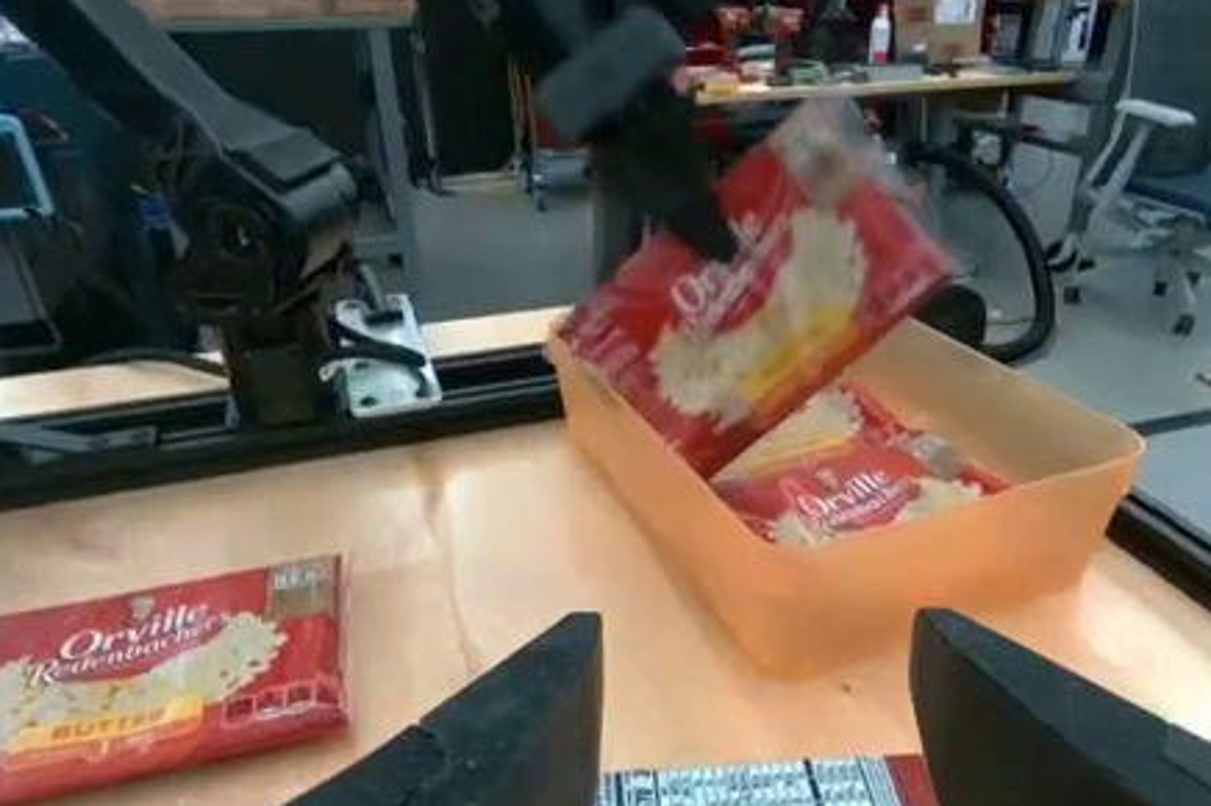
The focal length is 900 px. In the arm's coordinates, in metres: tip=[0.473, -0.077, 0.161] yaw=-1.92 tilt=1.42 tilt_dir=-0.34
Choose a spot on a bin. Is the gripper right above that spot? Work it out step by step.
Bin: pixel (995, 515)
Spot straight below the gripper: below the picture
Error right in the picture ≈ 0.108 m
Error up in the picture ≈ 0.202 m
Picture right, in the arm's axes = (cos(yaw), sin(yaw)) = (cos(-1.92), sin(-1.92)) = (-0.342, -0.940)
Picture up, in the arm's axes = (-sin(yaw), cos(yaw)) = (0.940, -0.342)
Move = error right · picture right + error up · picture up = 0.108 · (-0.342, -0.940) + 0.202 · (0.940, -0.342) = (0.153, -0.171) m
Goal = tip + move = (0.473, -0.077) + (0.153, -0.171) = (0.626, -0.248) m
Length of the move = √(0.153² + (-0.171)²) = 0.229 m
Lined up (within 0.02 m)? 0.229 ≥ 0.02, so no
